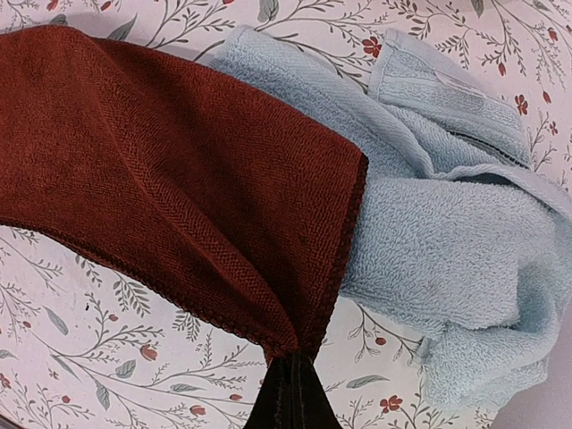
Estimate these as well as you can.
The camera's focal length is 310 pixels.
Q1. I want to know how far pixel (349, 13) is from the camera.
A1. About 15.8 cm

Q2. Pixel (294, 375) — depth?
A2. About 7.8 cm

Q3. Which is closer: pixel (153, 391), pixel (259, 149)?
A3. Pixel (259, 149)

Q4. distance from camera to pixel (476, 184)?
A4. About 12.2 cm

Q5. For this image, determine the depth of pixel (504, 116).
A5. About 13.2 cm

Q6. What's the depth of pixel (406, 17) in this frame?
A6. About 16.0 cm

